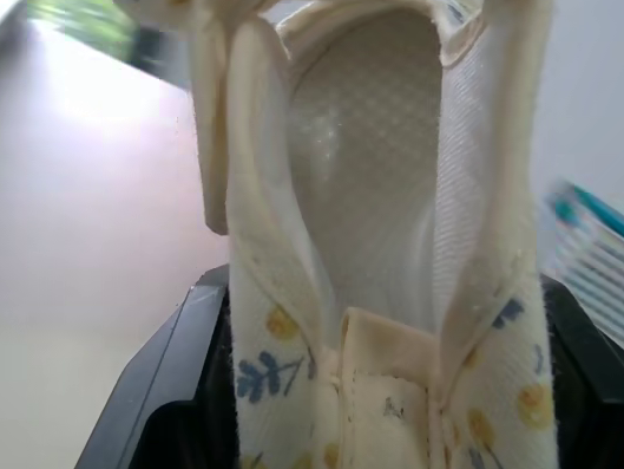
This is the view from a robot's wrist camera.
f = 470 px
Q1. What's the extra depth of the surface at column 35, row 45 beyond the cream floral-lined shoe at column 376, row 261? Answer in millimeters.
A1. 293 mm.

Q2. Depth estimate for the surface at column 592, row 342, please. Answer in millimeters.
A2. 66 mm.

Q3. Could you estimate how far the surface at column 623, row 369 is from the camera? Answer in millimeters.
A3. 62 mm.

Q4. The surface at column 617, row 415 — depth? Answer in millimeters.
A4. 58 mm.

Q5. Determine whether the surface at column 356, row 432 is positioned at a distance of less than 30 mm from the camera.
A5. No.

